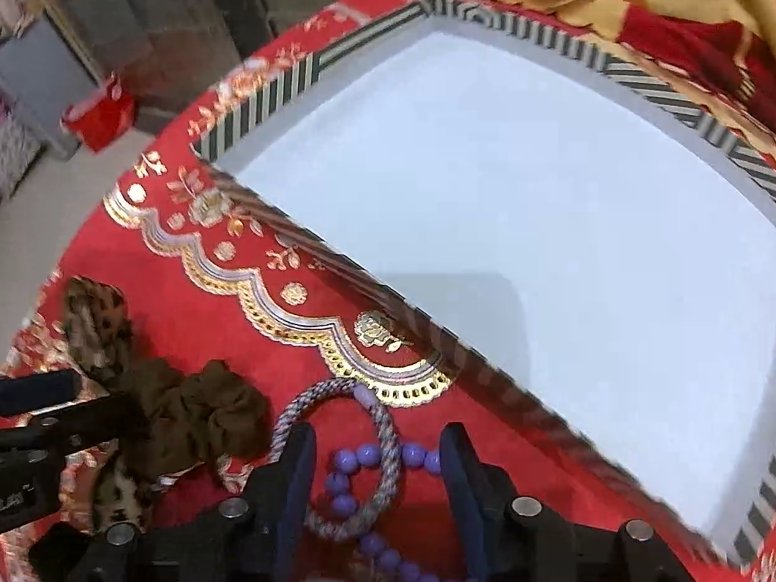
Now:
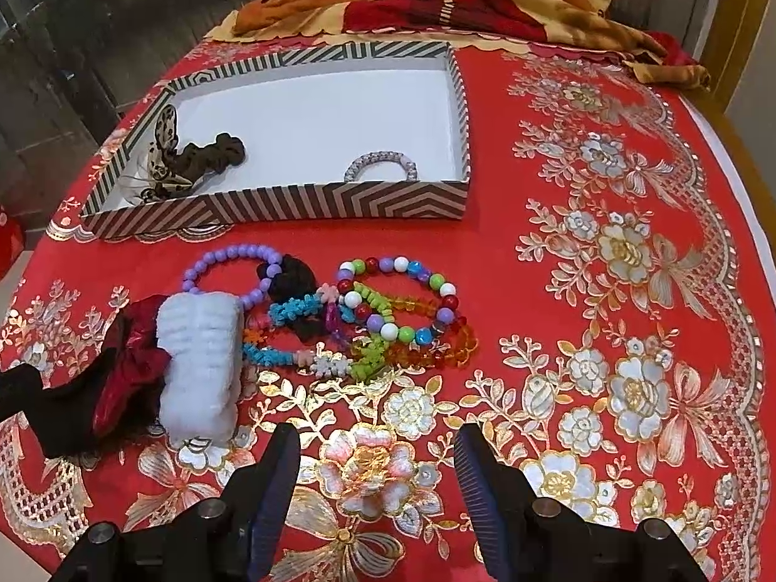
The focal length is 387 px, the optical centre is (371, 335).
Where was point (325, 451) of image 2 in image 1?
out of view
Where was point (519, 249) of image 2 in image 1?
[753, 575]
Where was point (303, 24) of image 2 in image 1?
[562, 3]
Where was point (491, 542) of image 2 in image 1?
on the gripper
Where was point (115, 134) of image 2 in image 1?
[250, 65]
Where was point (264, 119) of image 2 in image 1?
[516, 152]
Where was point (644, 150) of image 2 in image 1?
out of view
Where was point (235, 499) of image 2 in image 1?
on the gripper
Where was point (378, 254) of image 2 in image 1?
hidden
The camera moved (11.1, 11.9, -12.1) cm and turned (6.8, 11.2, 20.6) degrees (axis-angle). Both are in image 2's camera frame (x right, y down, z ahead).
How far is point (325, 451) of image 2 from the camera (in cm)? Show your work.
Same point in image 1: out of view, so can't triangulate
Depth ≈ 20.1 cm
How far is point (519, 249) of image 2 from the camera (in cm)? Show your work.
Same point in image 1: (753, 575)
Lens distortion: too large to triangulate
Depth ≈ 23.9 cm
